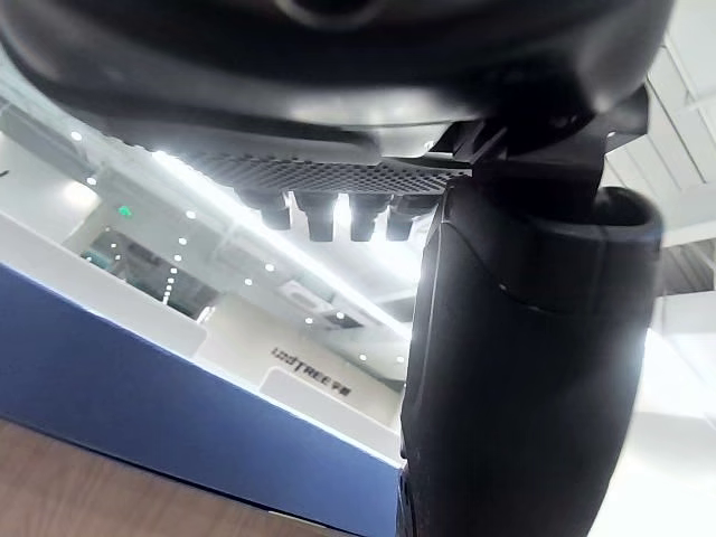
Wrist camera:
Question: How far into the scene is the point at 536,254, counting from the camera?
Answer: approximately 1.6 inches

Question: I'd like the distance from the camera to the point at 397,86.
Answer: approximately 1.6 inches

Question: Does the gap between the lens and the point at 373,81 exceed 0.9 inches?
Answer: yes

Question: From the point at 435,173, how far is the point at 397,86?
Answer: approximately 1.9 inches

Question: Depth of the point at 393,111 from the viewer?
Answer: approximately 1.8 inches

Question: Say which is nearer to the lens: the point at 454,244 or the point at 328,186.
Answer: the point at 454,244

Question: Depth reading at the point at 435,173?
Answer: approximately 3.4 inches

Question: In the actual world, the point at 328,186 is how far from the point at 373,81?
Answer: approximately 2.4 inches

